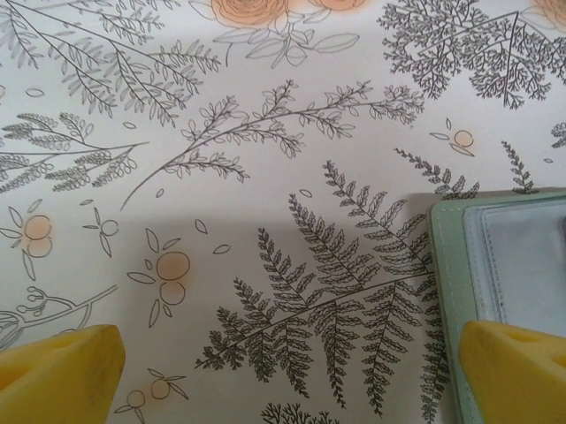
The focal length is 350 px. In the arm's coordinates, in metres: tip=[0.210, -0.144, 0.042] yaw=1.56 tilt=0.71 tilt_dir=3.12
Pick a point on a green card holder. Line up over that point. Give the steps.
Green card holder: pixel (458, 306)
Where the gripper would land: (292, 329)
Error right in the image ≈ 0.058 m
Error up in the image ≈ 0.008 m
Image right, in the arm's axes = (cos(yaw), sin(yaw)) = (cos(1.56), sin(1.56)) = (0.011, 1.000)
Image up, in the arm's axes = (-sin(yaw), cos(yaw)) = (-1.000, 0.011)
Move = error right · image right + error up · image up = 0.058 · (0.011, 1.000) + 0.008 · (-1.000, 0.011) = (-0.007, 0.058) m
Goal = tip + move = (0.210, -0.144) + (-0.007, 0.058) = (0.203, -0.086) m
Length of the move = √((-0.007)² + 0.058²) = 0.058 m
Already lined up (within 0.02 m)? 0.058 ≥ 0.02, so no
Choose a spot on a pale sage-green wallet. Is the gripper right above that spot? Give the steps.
Pale sage-green wallet: pixel (498, 247)
Where the gripper would land: (292, 329)
Error right in the image ≈ 0.074 m
Error up in the image ≈ 0.027 m
Image right, in the arm's axes = (cos(yaw), sin(yaw)) = (cos(1.56), sin(1.56)) = (0.011, 1.000)
Image up, in the arm's axes = (-sin(yaw), cos(yaw)) = (-1.000, 0.011)
Move = error right · image right + error up · image up = 0.074 · (0.011, 1.000) + 0.027 · (-1.000, 0.011) = (-0.026, 0.074) m
Goal = tip + move = (0.210, -0.144) + (-0.026, 0.074) = (0.184, -0.070) m
Length of the move = √((-0.026)² + 0.074²) = 0.078 m
Lined up (within 0.02 m)? 0.078 ≥ 0.02, so no
